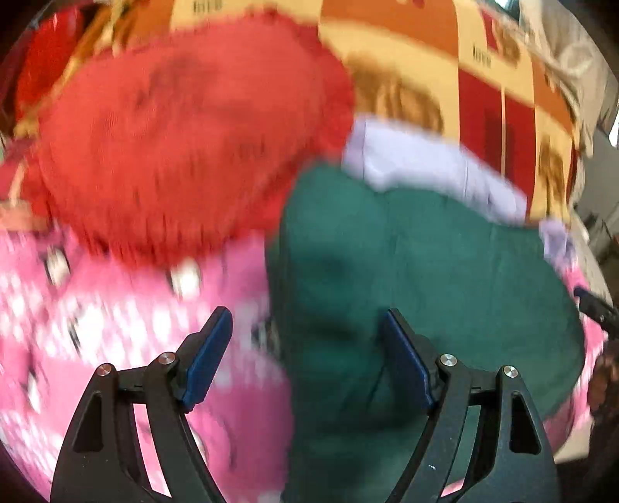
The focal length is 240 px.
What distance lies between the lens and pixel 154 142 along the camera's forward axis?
0.529 ft

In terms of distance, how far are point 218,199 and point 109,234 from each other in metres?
0.115

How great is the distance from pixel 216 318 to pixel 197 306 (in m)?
0.089

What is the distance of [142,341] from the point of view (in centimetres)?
14.8

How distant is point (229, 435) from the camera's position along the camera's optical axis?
115 mm

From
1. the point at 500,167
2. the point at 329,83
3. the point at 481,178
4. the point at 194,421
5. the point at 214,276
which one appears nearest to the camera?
the point at 194,421

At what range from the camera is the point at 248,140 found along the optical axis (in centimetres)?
20.0

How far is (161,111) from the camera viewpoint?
0.162m

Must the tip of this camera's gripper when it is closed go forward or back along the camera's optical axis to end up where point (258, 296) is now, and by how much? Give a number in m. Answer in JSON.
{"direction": "forward", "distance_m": 0.057}

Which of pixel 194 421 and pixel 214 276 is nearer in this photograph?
pixel 194 421

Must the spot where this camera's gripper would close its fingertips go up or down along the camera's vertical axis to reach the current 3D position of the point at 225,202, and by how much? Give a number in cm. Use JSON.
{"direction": "up", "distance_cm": 8.1}

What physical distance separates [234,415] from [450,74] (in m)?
0.533

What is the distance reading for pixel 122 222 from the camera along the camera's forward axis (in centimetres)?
16.4

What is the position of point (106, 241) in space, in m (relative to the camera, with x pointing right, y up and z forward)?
(-0.198, 0.012, 0.174)

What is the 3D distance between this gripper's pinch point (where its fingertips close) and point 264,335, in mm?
51

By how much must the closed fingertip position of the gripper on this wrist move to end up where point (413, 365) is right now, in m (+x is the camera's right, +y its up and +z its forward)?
(0.038, -0.005, -0.059)

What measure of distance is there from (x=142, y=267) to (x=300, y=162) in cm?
19.7

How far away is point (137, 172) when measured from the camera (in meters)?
0.159

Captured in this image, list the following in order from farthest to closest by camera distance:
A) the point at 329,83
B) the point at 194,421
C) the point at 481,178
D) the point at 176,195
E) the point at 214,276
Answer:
the point at 481,178
the point at 329,83
the point at 214,276
the point at 176,195
the point at 194,421

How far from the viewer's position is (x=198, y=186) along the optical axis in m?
0.184

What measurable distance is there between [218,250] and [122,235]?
97mm

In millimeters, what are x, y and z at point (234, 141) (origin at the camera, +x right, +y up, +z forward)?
(-66, 102, 193)

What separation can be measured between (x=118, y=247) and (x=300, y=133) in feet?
0.721

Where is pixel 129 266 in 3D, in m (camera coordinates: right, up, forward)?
(-0.171, -0.012, 0.183)

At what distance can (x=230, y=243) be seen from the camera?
0.705 feet

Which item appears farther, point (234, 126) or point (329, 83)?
point (329, 83)

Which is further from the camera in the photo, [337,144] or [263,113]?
[337,144]
